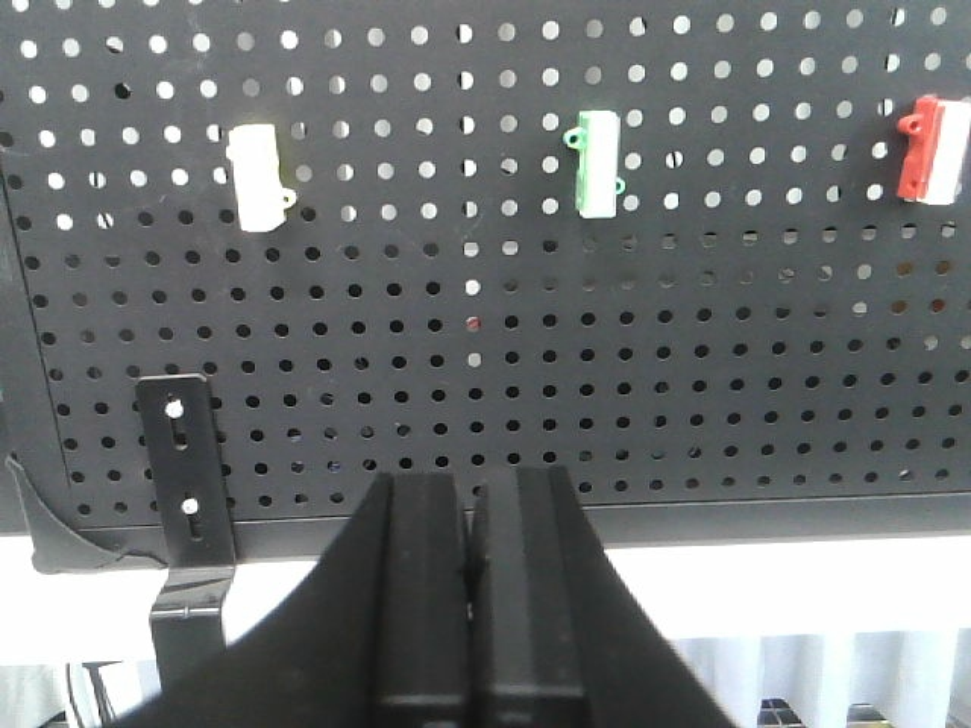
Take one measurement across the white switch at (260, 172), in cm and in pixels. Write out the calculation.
Physical size ≈ 3.8 cm
Endpoints: (251, 124), (271, 229)
Size in the image = sqrt((271 - 251)^2 + (229 - 124)^2) = 107 px
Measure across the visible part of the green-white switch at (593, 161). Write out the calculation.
Physical size ≈ 4.0 cm
Endpoints: (590, 110), (597, 218)
Size in the image = sqrt((597 - 590)^2 + (218 - 110)^2) = 108 px
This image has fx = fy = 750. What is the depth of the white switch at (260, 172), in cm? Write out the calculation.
Depth = focal length * physical size / size in the image = 750 * 3.8 / 107 = 26.6 cm
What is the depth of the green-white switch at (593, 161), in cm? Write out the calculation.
Depth = focal length * physical size / size in the image = 750 * 4.0 / 108 = 27.8 cm
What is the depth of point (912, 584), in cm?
33.6
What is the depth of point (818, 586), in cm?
33.7
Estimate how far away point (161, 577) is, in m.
0.347
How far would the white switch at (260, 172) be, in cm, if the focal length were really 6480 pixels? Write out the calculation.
Depth = focal length * physical size / size in the image = 6480 * 3.8 / 107 = 230.1 cm
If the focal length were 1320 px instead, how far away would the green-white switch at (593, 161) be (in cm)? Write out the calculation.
Depth = focal length * physical size / size in the image = 1320 * 4.0 / 108 = 48.9 cm
